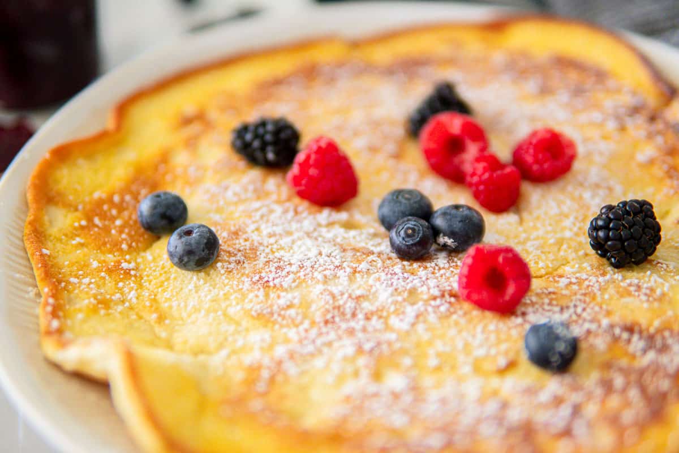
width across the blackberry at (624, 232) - 2.0 centimeters
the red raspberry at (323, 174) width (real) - 1.9 centimeters
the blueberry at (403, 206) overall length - 1.6 centimeters
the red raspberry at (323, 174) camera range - 29.5 centimeters
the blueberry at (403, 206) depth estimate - 28.8 centimeters
